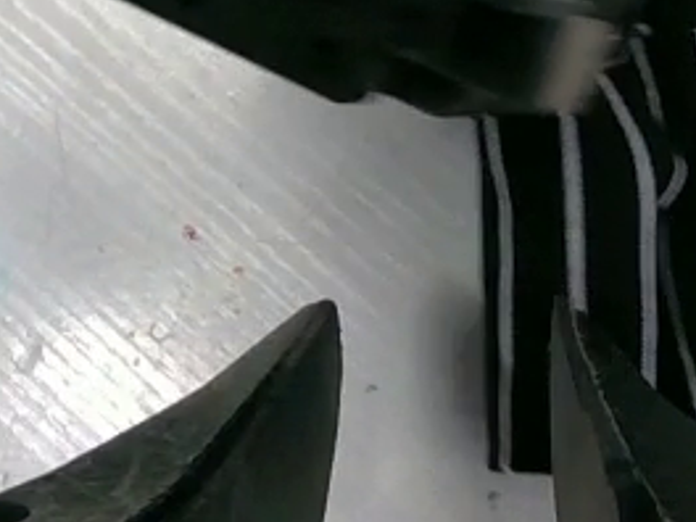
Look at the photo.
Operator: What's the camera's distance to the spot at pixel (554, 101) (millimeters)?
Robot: About 92 millimeters.
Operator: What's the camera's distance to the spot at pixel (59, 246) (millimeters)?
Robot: About 203 millimeters.
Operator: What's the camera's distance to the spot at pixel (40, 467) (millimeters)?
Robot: About 200 millimeters.
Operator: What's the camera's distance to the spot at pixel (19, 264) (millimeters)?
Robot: About 203 millimeters.
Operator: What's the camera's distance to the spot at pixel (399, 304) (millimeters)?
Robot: About 194 millimeters.
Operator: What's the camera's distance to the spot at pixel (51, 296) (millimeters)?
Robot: About 202 millimeters.
